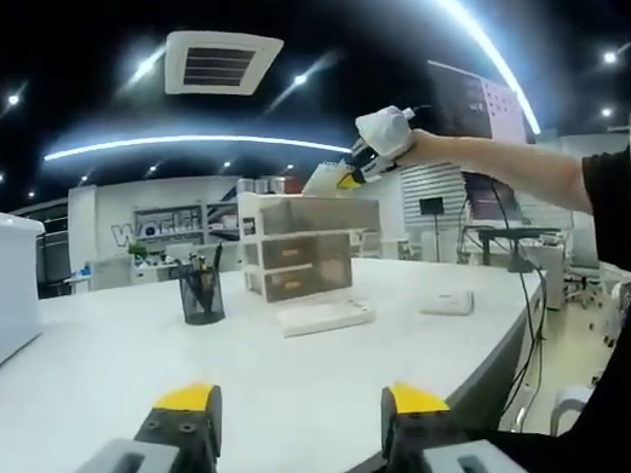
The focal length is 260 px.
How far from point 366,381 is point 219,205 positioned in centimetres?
543.7

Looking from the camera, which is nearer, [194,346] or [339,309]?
[194,346]

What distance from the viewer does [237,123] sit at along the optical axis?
3490mm

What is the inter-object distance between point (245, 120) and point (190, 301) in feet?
11.958

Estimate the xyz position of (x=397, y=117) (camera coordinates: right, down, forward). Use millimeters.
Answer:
(119, -174, 328)

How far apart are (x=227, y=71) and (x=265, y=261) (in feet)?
7.250

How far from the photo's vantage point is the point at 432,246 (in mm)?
5016

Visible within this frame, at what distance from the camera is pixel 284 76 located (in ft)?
8.401

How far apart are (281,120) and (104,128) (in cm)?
265.5

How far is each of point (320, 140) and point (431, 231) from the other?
9.676ft

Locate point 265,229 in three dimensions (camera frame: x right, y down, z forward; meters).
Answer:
(-0.099, -0.015, 0.505)

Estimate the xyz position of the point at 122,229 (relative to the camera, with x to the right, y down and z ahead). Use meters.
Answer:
(-3.905, -0.272, 4.134)

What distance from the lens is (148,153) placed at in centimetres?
365.7

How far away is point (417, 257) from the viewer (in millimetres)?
4857

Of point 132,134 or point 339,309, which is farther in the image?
point 132,134

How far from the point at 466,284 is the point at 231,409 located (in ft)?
1.880

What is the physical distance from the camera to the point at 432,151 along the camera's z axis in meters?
0.371

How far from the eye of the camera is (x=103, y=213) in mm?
3909

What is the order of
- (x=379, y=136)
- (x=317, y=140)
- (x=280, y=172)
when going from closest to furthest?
(x=379, y=136) < (x=317, y=140) < (x=280, y=172)

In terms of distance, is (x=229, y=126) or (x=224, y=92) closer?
(x=224, y=92)

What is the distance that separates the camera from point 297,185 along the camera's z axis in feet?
19.147

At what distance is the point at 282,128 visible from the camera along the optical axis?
388.5 cm

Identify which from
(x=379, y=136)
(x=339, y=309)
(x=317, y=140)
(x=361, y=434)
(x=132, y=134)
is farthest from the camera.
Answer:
(x=317, y=140)
